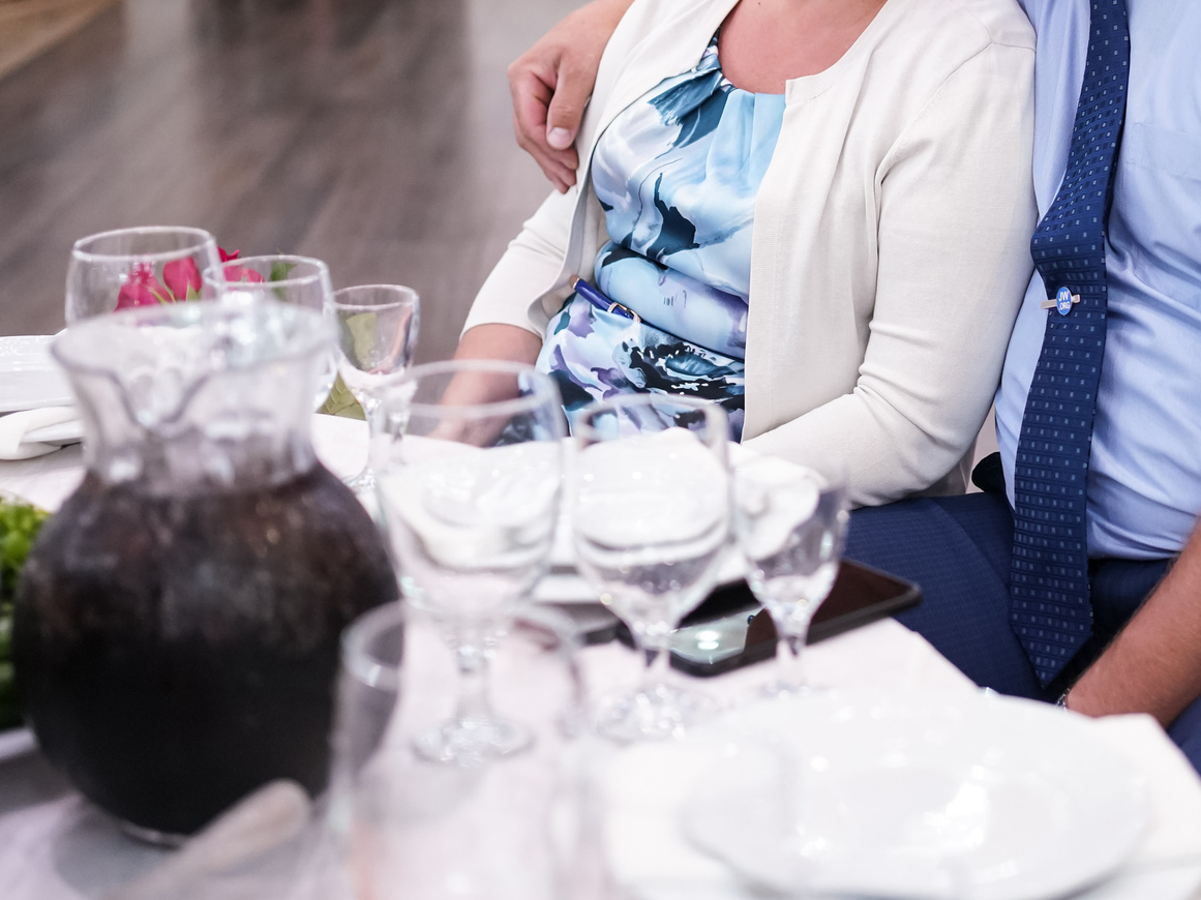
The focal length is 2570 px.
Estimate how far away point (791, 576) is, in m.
1.25
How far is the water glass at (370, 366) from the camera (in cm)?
159.8
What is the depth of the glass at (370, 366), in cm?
159.8
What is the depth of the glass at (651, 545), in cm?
125.1
